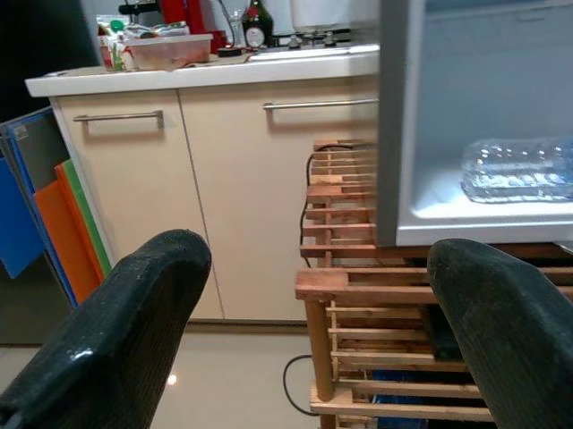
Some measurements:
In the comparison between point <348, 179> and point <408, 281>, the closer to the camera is point <408, 281>.
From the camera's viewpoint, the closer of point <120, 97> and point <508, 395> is point <508, 395>.
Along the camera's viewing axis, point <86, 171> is 91.4 centimetres out.
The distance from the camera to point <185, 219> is 96.3 centimetres.
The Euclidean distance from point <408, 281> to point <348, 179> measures 27.0 centimetres.
